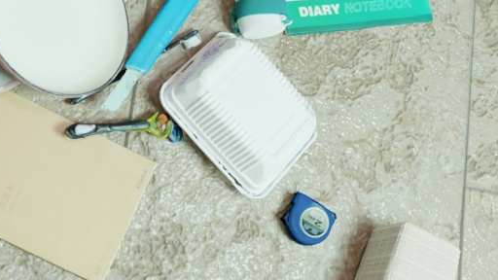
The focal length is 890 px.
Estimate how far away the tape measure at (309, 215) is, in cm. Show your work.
Edge pixels: (286, 210), (329, 234)
Physical span across the line of sight ≈ 5.7 cm
Span in pixels = √((329 − 286)² + (234 − 210)²) = 49 px
Distance from the camera = focal length × physical span ÷ span in pixels = 890 × 5.7 ÷ 49 = 103.5 cm
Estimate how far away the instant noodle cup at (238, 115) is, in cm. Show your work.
Edge pixels: (190, 57), (291, 167)
Physical span across the line of sight ≈ 17.1 cm
Span in pixels = √((291 − 190)² + (167 − 57)²) = 149 px
Distance from the camera = focal length × physical span ÷ span in pixels = 890 × 17.1 ÷ 149 = 102.1 cm
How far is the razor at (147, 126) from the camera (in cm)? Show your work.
Edge pixels: (66, 128), (182, 132)
Physical span across the line of sight ≈ 13.1 cm
Span in pixels = √((182 − 66)² + (132 − 128)²) = 116 px
Distance from the camera = focal length × physical span ÷ span in pixels = 890 × 13.1 ÷ 116 = 100.5 cm
